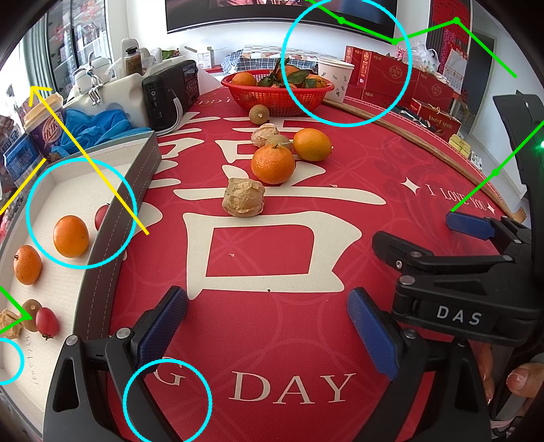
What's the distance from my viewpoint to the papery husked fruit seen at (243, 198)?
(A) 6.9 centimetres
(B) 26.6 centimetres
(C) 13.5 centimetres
C
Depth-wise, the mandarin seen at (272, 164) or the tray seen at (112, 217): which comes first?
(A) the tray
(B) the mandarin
A
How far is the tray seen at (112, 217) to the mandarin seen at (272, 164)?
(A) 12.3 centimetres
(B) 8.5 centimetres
A
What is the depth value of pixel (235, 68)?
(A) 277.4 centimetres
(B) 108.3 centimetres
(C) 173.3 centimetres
B
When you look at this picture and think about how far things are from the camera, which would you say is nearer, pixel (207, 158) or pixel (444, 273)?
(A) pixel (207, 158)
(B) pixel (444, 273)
B
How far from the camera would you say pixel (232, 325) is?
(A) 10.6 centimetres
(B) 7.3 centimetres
A
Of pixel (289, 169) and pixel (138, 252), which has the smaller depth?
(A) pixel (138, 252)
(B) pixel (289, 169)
A
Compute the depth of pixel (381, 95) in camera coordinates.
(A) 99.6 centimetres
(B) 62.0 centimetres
A
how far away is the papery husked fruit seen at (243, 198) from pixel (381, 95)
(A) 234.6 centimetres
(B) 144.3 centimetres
B
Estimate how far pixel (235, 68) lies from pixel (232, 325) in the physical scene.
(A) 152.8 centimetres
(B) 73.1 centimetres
A
